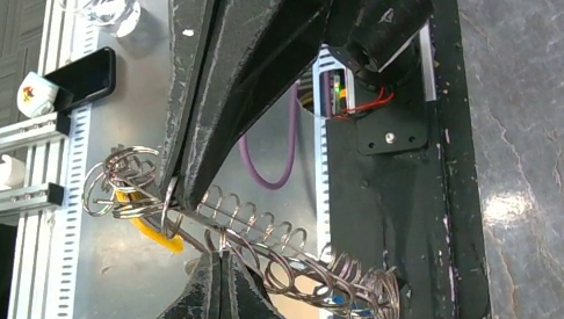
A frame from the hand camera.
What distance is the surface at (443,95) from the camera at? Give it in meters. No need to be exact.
It's 0.54 meters away.
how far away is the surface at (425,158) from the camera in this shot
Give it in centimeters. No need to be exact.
51 centimeters.
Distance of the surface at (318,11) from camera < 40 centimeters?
yes
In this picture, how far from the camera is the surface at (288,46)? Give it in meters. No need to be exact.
Looks like 0.17 meters.
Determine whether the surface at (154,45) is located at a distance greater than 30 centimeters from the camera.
yes
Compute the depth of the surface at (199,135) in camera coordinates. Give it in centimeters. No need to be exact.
Somewhere near 14 centimeters.
